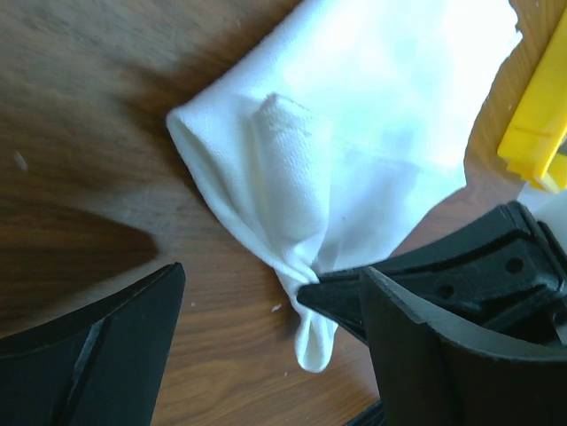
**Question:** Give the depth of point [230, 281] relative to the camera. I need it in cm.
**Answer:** 19.5

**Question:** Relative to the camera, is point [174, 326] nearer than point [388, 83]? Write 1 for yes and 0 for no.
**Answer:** 1

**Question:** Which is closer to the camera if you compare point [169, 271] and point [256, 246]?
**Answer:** point [169, 271]

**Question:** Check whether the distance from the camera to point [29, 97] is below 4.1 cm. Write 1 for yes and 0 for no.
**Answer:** 0

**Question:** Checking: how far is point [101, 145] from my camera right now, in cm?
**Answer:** 12.0

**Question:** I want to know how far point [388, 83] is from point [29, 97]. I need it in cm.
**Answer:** 18.1

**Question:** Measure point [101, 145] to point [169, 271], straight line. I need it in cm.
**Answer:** 5.2

